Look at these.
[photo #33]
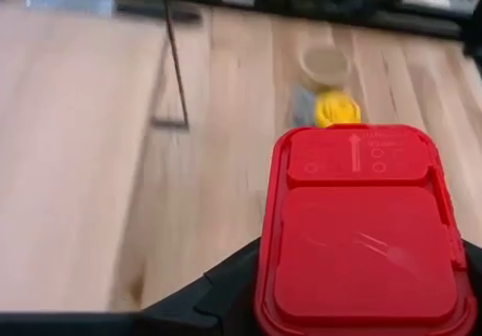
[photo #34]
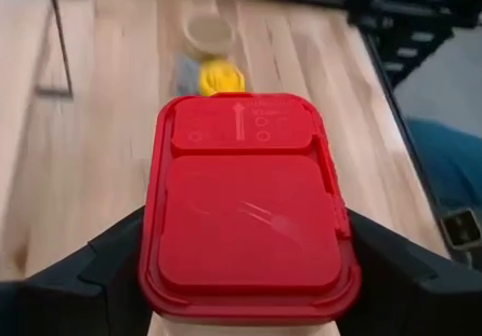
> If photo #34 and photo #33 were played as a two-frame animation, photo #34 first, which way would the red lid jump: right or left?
right
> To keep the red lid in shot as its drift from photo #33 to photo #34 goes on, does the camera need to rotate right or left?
left
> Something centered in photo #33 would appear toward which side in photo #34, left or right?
left
